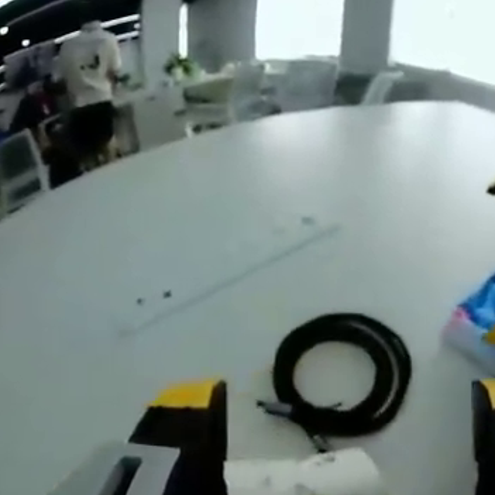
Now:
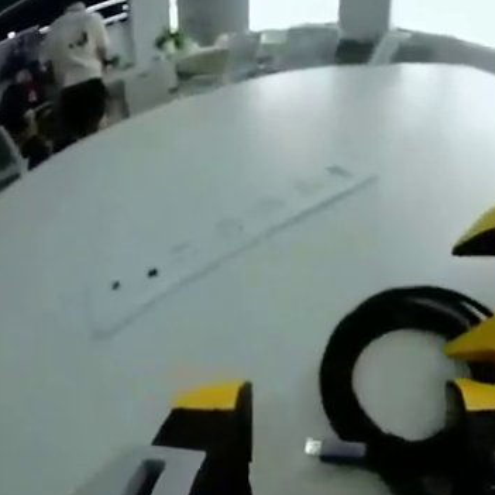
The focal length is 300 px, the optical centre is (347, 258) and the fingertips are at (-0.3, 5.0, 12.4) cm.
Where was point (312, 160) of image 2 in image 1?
[312, 197]
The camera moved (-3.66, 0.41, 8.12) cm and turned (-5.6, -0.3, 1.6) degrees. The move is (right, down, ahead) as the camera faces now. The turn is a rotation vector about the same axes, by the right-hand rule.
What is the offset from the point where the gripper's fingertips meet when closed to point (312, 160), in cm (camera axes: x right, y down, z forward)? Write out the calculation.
In image 1: (312, 197)
Lens distortion: small
With the camera's turn undone = (312, 197) rotated by (5.6, 0.3, -1.6) degrees = (311, 167)
Parallax in y = 167 - 160 = 7 px, too small to triangulate
Depth ≈ 32.0 cm
Right of the camera ≈ -3.9 cm
Down from the camera ≈ -10.9 cm
Offset = (right, down, depth) - fingertips = (-3.9, -10.9, 32.0) - (-0.3, 5.0, 12.4) = (-3.6, -15.9, 19.6) cm
Between the fingers? no
